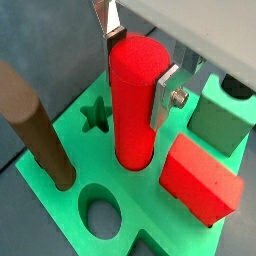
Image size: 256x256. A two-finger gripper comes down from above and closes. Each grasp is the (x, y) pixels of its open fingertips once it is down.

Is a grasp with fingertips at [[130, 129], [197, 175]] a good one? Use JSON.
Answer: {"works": false, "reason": "finger_hits_object"}

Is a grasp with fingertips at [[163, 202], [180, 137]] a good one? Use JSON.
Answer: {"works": true}

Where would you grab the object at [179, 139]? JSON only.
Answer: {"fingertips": [[155, 159], [234, 217]]}

